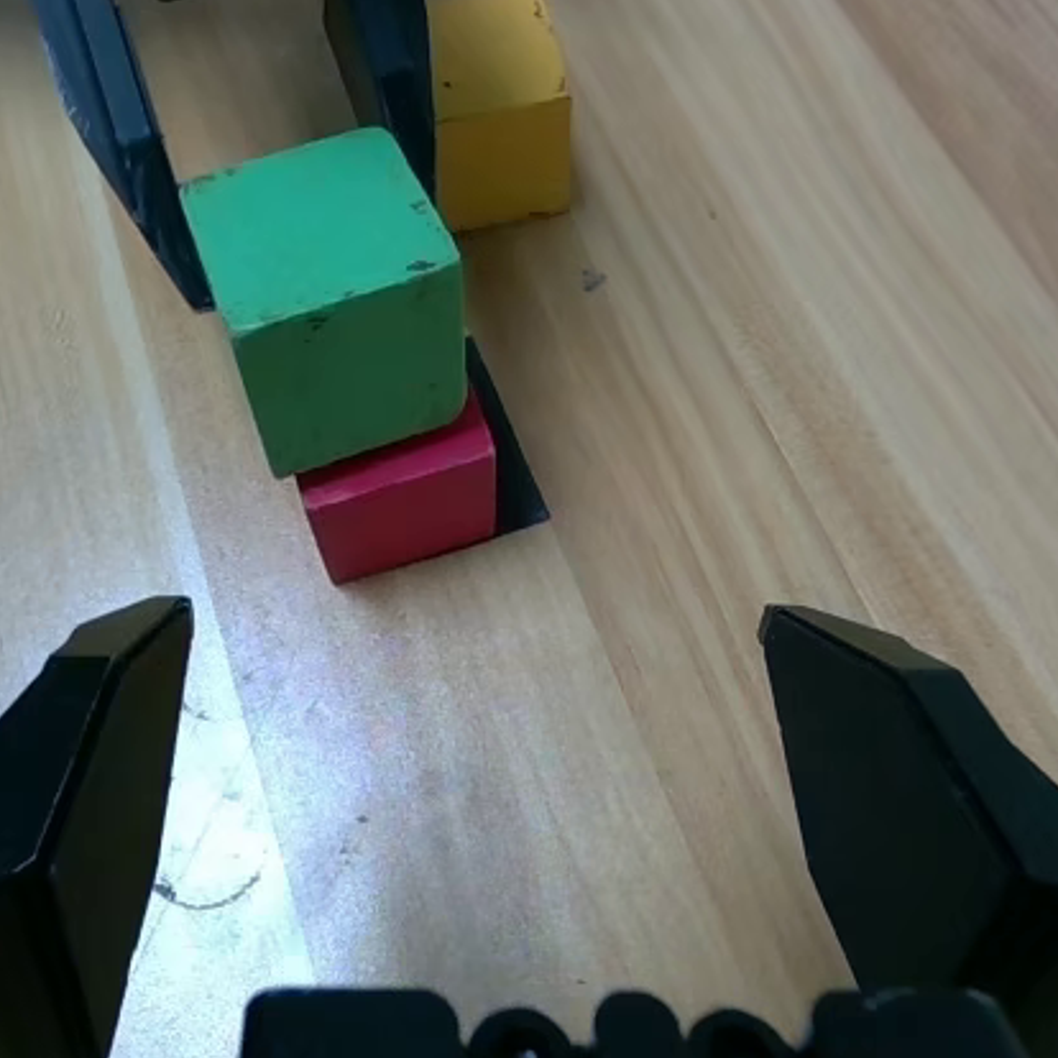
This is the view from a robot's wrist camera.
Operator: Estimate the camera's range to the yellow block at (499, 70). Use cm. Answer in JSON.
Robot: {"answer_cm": 24.4}
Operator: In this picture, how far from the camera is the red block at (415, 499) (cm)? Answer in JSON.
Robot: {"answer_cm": 20.9}
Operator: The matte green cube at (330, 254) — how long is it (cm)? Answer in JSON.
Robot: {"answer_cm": 5.5}
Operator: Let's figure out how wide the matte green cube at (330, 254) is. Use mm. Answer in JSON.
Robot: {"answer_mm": 39}
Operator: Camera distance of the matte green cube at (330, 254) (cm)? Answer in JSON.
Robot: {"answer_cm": 16.9}
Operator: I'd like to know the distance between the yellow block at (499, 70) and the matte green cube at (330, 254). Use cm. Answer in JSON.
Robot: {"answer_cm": 10.8}
